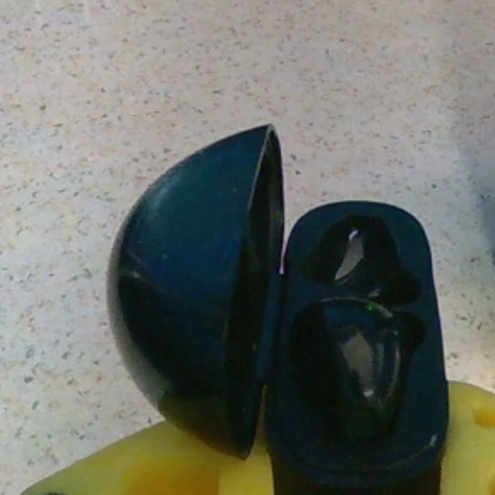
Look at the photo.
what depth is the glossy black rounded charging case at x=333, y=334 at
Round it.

The glossy black rounded charging case at x=333, y=334 is at a depth of 7 cm.

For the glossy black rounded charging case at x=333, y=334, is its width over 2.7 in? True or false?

False.

